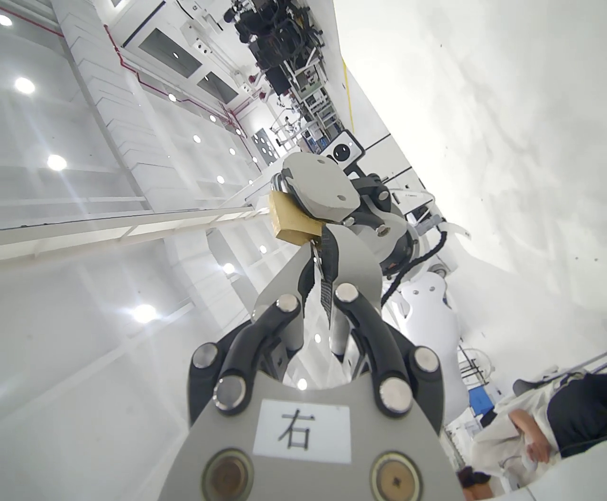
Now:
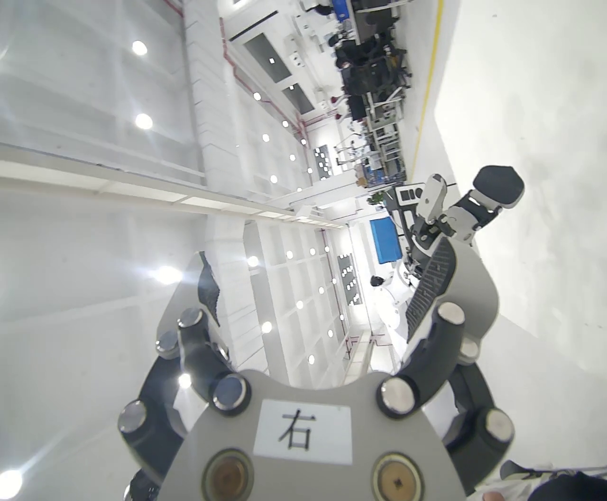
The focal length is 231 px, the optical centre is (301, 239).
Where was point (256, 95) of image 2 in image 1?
[170, 96]
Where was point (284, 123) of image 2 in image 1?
[211, 118]
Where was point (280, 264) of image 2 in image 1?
[257, 261]
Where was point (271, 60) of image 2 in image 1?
[175, 55]
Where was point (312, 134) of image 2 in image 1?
[244, 122]
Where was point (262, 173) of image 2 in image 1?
[206, 177]
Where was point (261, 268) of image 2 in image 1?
[239, 273]
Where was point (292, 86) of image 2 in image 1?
[206, 77]
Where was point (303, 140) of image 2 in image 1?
[238, 130]
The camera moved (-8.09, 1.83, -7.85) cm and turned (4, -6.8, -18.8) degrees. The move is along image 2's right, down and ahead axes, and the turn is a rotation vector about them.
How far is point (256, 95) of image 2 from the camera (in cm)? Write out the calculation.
Match in image 1: (170, 96)
Lens distortion: small
Without the rotation = (170, 96) rotated by (-4, 6.8, 18.8) degrees = (253, 96)
Shift in x = 253 - 256 = -3 px, too small to triangulate
Depth ≈ 663.5 cm
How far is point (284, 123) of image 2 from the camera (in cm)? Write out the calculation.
Match in image 1: (211, 118)
Lens distortion: small
Without the rotation = (211, 118) rotated by (-4, 6.8, 18.8) degrees = (281, 124)
Shift in x = 281 - 284 = -3 px, too small to triangulate
Depth ≈ 763.7 cm
